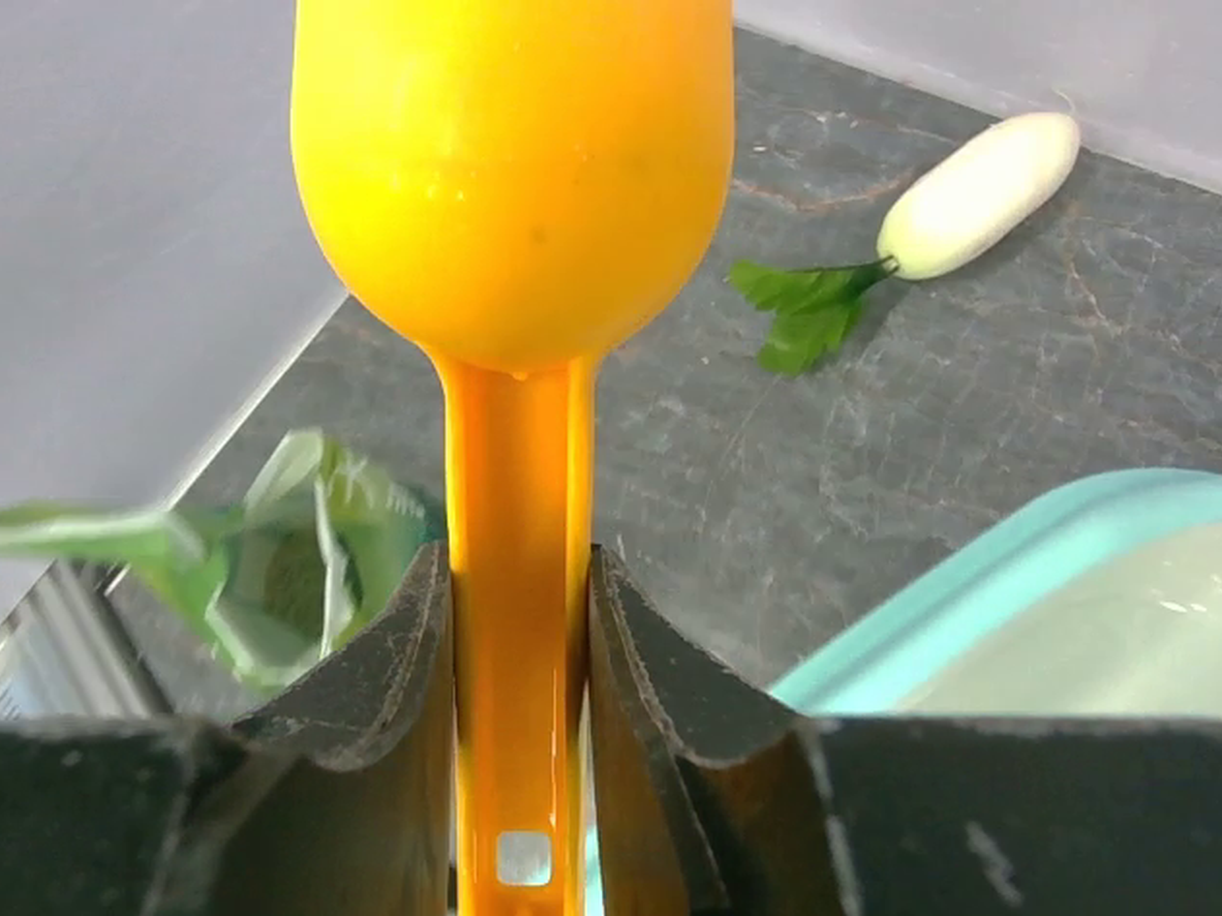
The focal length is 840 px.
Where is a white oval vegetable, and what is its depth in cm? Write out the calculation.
Pixel: (965, 204)
Endpoints: (952, 156), (1010, 231)
Size in pixels = √((1010 − 952)² + (231 − 156)²) = 95 px
Real size ≈ 5.6 cm
Distance = focal length × real size ÷ size in pixels = 840 × 5.6 ÷ 95 = 49.5 cm
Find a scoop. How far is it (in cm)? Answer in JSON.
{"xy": [514, 126], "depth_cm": 9.6}
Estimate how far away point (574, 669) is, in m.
0.127
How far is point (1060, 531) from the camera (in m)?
0.309
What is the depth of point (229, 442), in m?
0.735
